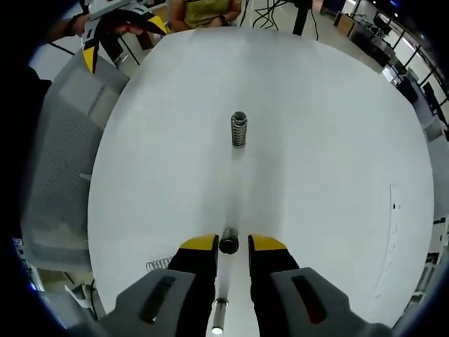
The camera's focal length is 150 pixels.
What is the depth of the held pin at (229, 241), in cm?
11.1
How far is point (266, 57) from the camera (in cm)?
22.9
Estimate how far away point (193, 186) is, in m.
0.171
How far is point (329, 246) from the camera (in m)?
0.147
